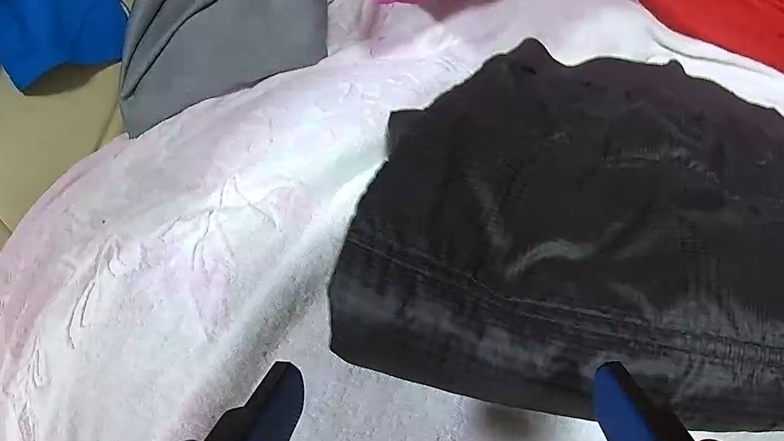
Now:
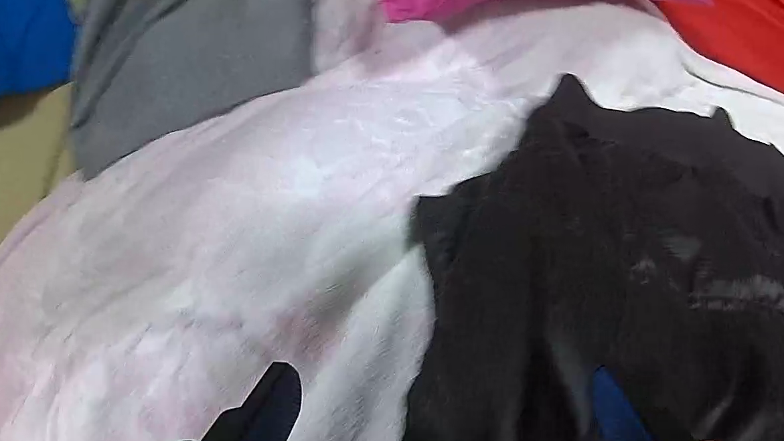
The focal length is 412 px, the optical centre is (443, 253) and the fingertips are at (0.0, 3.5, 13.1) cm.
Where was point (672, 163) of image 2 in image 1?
[605, 87]
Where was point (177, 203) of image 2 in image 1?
[208, 144]
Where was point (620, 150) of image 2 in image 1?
[559, 80]
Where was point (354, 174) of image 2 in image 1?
[349, 114]
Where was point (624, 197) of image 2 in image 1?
[552, 104]
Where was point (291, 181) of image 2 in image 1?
[300, 122]
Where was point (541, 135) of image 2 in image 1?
[489, 69]
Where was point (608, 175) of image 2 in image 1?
[543, 95]
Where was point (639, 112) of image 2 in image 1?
[591, 61]
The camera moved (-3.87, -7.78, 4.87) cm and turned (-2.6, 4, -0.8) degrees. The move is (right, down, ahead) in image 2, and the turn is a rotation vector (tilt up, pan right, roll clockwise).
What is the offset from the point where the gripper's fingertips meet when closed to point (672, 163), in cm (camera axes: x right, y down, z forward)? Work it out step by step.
Same point in image 1: (605, 87)
Lens distortion: too large to triangulate
Estimated depth ≈ 23.3 cm
Right of the camera ≈ 14.9 cm
Down from the camera ≈ -5.9 cm
From the fingertips = (right, down, depth) - fingertips = (14.9, -5.9, 23.3) - (0.0, 3.5, 13.1) = (14.9, -9.4, 10.2) cm
Would the fingertips close on that exact spot? no
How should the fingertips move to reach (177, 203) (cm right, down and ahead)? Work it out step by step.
Same point in image 1: (208, 144)
Lens distortion: too large to triangulate
Estimated depth ≈ 24.0 cm
Right of the camera ≈ -18.3 cm
Down from the camera ≈ -3.5 cm
From the fingertips = (right, down, depth) - fingertips = (-18.3, -3.5, 24.0) - (0.0, 3.5, 13.1) = (-18.3, -7.0, 10.9) cm
Would the fingertips close on that exact spot? no
